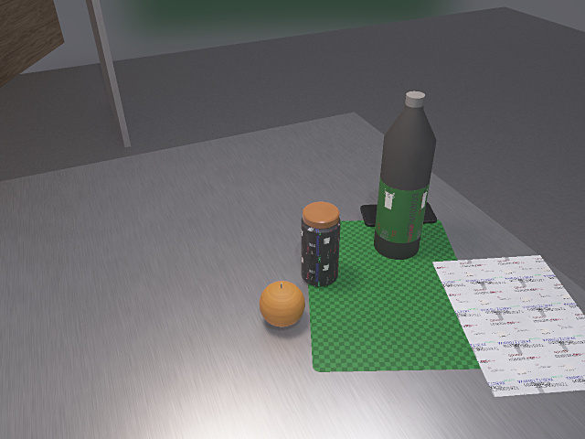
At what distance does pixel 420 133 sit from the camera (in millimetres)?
845

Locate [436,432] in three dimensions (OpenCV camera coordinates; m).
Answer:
(0.193, 0.284, 0.692)

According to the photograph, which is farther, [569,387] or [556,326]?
[556,326]

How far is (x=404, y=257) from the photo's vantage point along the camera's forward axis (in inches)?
38.60

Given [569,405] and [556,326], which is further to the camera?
[556,326]

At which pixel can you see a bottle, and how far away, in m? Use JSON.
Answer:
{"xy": [404, 181], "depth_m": 0.884}

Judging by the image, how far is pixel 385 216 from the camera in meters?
0.943

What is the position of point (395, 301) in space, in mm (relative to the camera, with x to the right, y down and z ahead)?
(178, 141, 893)

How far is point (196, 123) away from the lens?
372.4cm

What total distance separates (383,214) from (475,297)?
0.215 meters

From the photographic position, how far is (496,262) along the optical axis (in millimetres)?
973

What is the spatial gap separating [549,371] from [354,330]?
0.295m

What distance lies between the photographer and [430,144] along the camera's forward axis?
856 millimetres

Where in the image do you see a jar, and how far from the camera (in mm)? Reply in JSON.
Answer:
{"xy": [320, 243], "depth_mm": 862}

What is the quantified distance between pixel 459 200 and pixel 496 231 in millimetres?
124

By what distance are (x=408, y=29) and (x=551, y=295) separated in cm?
520.9

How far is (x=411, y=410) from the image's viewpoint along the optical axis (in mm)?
720

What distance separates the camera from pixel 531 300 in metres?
0.890

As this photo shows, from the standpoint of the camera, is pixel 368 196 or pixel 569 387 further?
pixel 368 196
